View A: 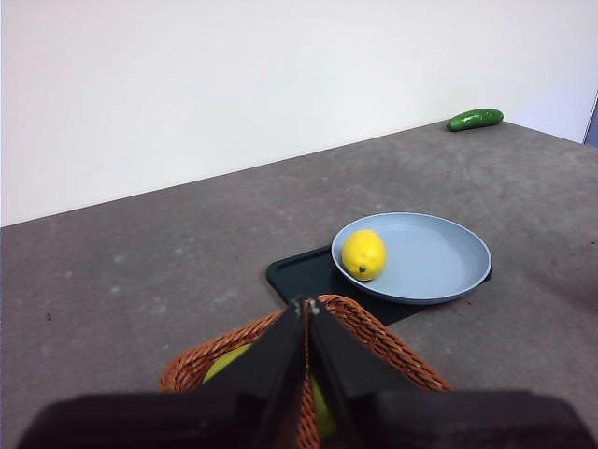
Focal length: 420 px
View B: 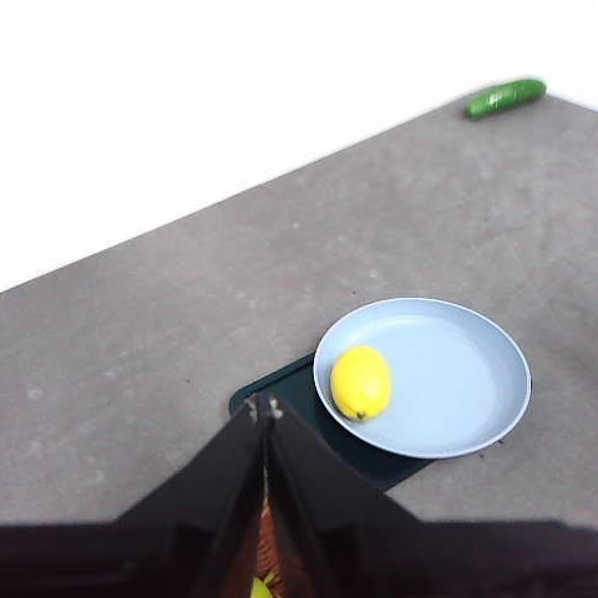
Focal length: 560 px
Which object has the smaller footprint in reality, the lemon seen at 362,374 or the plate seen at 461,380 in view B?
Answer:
the lemon
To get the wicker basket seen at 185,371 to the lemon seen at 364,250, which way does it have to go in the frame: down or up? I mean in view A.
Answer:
up
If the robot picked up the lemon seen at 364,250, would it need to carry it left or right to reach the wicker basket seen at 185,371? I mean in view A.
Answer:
left
